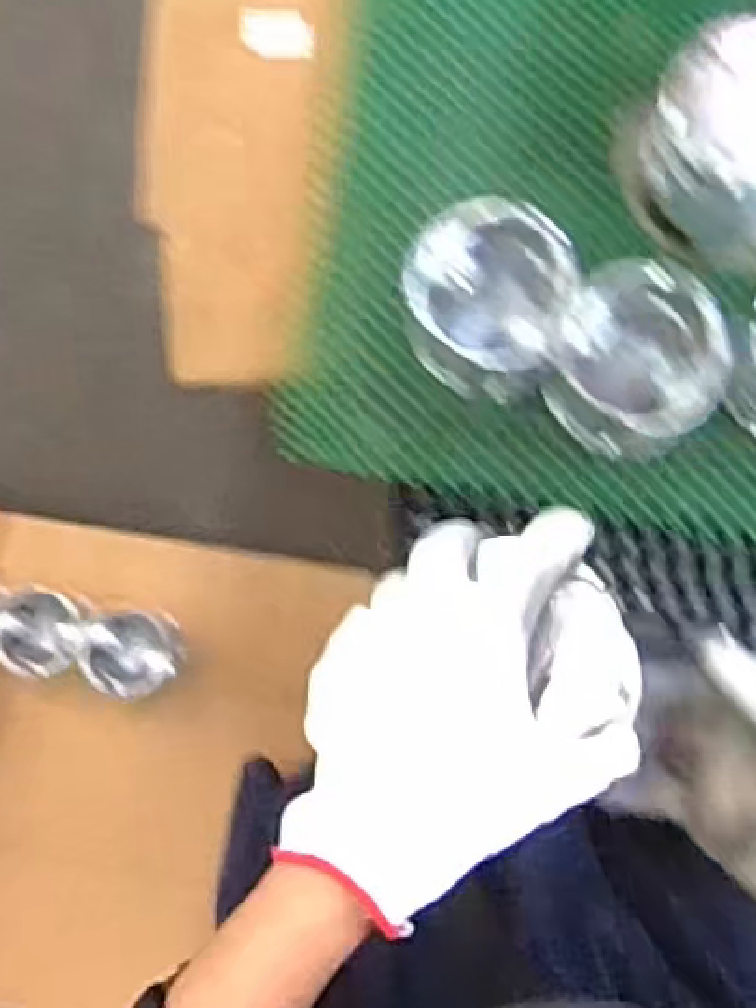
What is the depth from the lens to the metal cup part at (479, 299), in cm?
63.2
